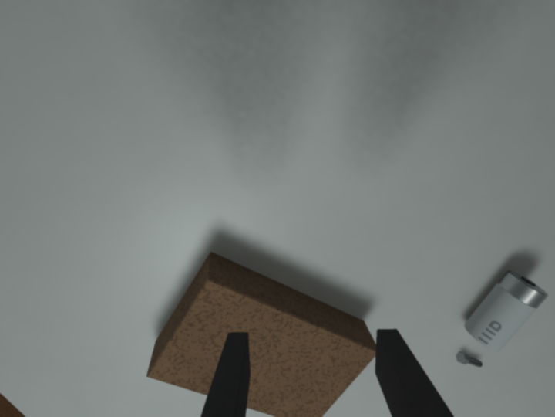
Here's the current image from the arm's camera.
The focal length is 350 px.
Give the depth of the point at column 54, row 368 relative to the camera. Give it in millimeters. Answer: It's 228 mm away.
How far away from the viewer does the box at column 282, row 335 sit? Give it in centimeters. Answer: The depth is 20.3 cm.
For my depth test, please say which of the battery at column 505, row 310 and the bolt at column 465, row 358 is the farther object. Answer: My answer is the bolt.
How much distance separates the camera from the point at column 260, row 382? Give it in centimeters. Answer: Roughly 21.6 cm.
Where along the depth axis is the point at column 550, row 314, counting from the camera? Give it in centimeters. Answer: It's 26.6 cm away.
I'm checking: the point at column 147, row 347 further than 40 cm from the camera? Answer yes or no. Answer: No
